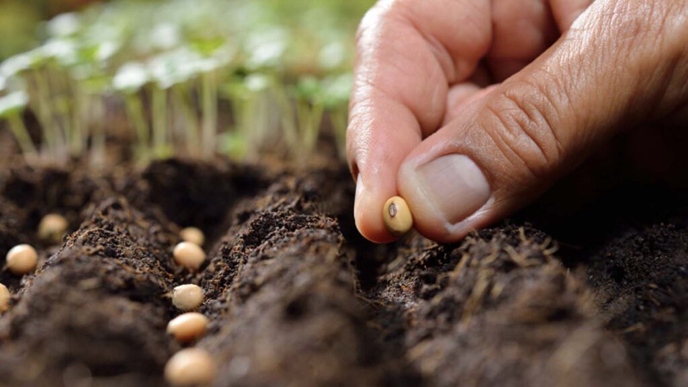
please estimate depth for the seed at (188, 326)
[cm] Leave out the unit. 17.1
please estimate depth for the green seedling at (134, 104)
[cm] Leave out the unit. 29.4
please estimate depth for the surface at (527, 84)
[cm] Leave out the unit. 18.6
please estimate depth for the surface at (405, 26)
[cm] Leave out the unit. 23.0
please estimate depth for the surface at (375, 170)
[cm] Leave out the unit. 20.1
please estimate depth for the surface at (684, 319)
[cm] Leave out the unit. 16.3
